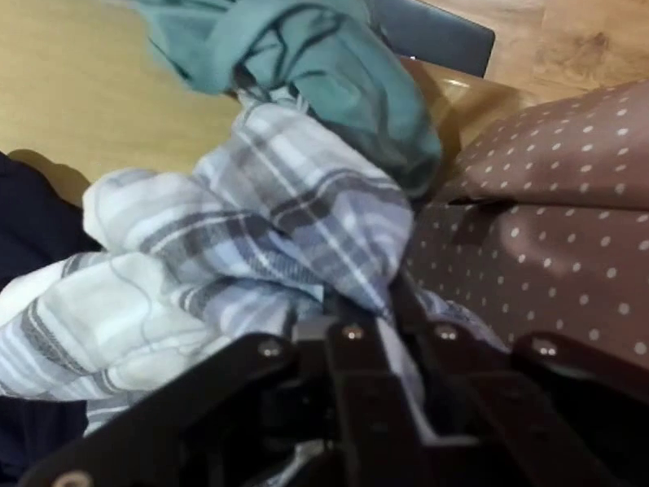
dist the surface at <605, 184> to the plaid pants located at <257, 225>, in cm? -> 18.7
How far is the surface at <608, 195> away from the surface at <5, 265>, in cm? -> 31.9
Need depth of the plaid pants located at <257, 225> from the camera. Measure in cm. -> 16.1
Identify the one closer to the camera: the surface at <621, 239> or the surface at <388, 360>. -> surface at <388, 360>
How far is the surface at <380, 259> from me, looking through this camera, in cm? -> 15.2
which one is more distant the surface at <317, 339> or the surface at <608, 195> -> surface at <608, 195>
